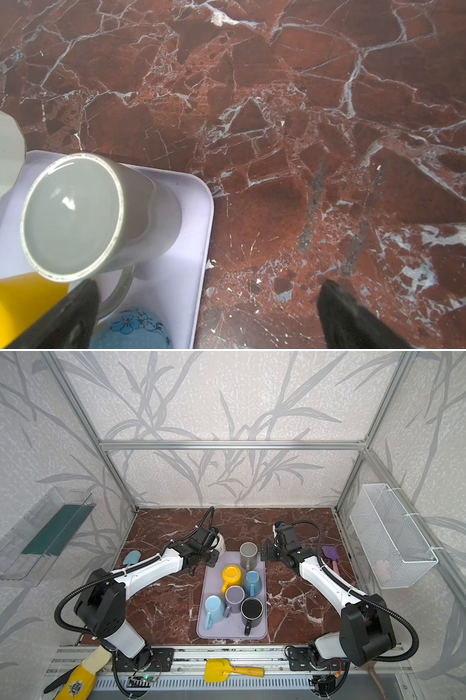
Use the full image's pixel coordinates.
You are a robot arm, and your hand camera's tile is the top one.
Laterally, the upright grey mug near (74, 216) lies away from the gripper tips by 8.2 cm left.
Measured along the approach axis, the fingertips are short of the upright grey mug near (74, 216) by 5.3 cm.
